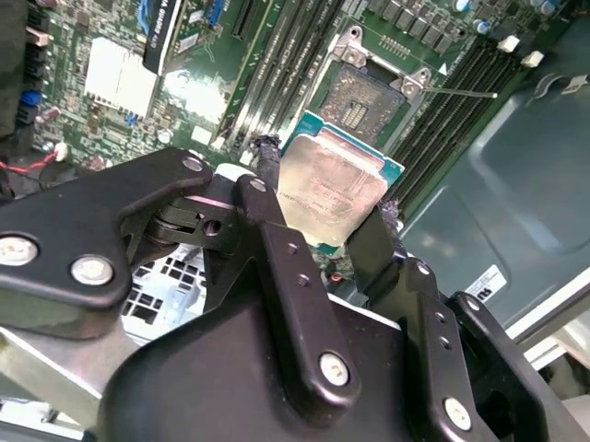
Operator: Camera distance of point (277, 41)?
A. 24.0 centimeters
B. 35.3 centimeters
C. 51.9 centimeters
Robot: A
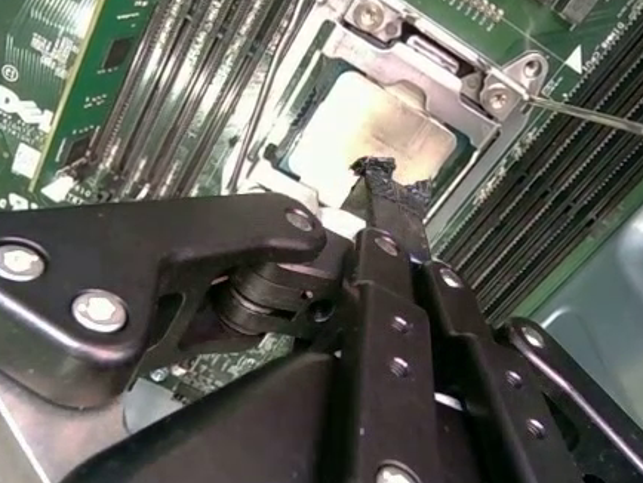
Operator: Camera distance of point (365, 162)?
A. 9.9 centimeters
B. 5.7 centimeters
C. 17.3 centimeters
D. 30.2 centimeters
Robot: C
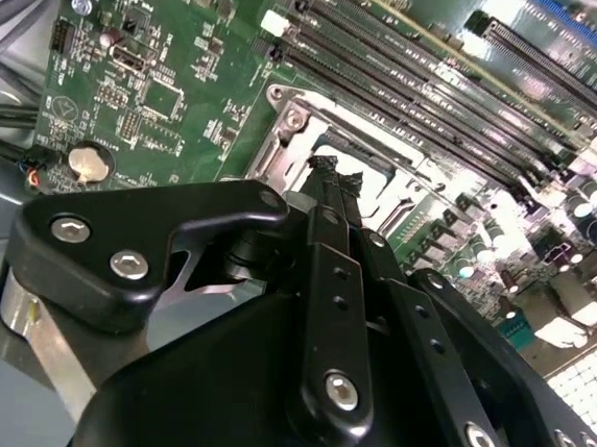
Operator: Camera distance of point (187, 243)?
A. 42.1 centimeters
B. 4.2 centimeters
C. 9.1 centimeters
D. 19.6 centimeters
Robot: C
